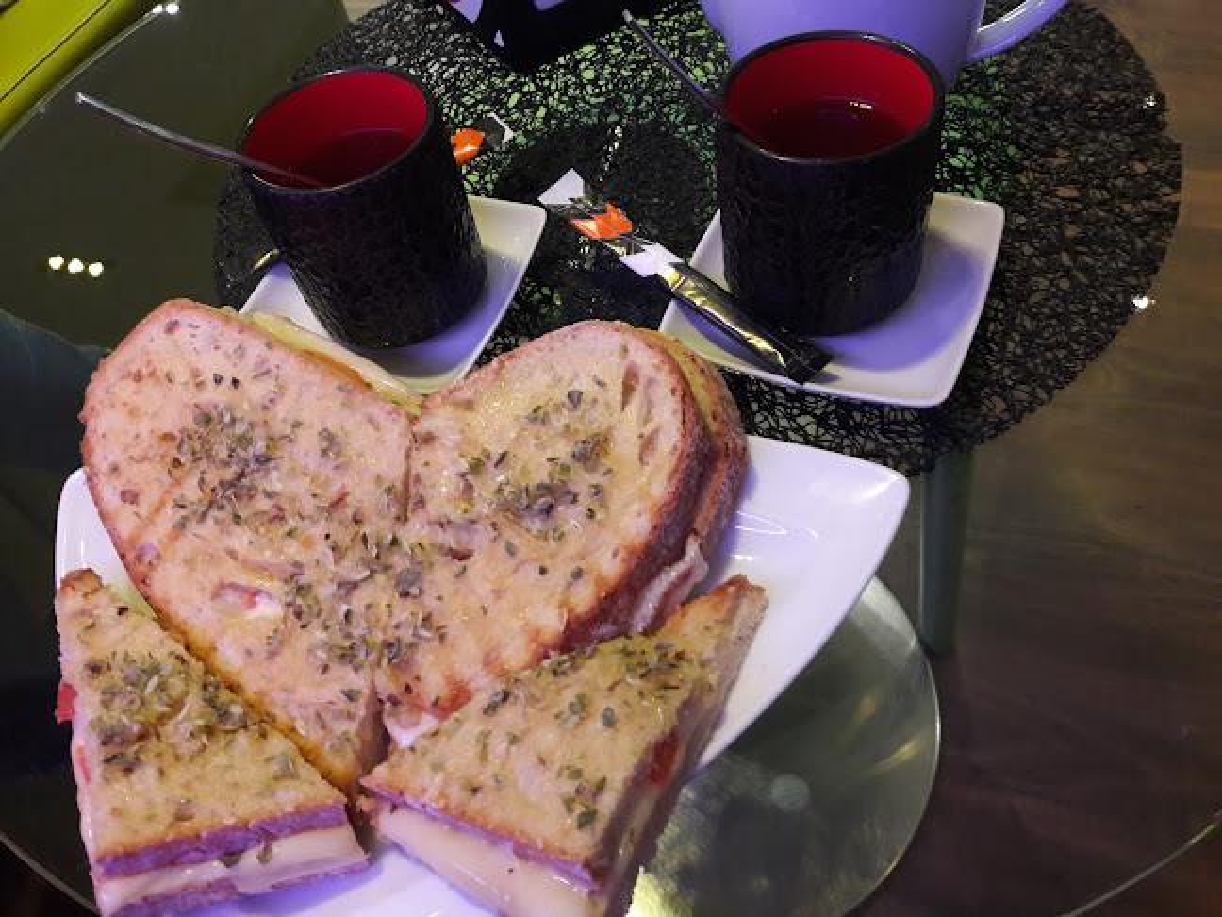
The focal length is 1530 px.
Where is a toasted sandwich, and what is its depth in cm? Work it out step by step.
Pixel: (404, 510)
Opposite edges: (104, 516), (732, 504)
Apparent size = sqrt((732 - 104)**2 + (516 - 504)**2) = 628 px
Actual size ~ 19.4 cm
Depth = focal length * actual size / apparent size = 1530 * 19.4 / 628 = 47.3 cm
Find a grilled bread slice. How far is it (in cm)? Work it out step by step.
Pixel: (255, 516)
Opposite edges: (161, 308), (368, 768)
Apparent size = sqrt((368 - 161)**2 + (768 - 308)**2) = 504 px
Actual size ~ 16.0 cm
Depth = focal length * actual size / apparent size = 1530 * 16.0 / 504 = 48.6 cm
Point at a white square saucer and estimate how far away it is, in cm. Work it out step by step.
Pixel: (892, 342)
Opposite edges: (662, 331), (987, 293)
Apparent size = sqrt((987 - 662)**2 + (331 - 293)**2) = 327 px
Actual size ~ 10.6 cm
Depth = focal length * actual size / apparent size = 1530 * 10.6 / 327 = 49.6 cm
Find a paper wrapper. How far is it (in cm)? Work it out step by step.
Pixel: (679, 280)
Opposite edges: (547, 189), (819, 370)
Apparent size = sqrt((819 - 547)**2 + (370 - 189)**2) = 327 px
Actual size ~ 11.0 cm
Depth = focal length * actual size / apparent size = 1530 * 11.0 / 327 = 51.5 cm
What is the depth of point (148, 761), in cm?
43.7
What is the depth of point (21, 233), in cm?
64.7
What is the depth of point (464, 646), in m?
0.454
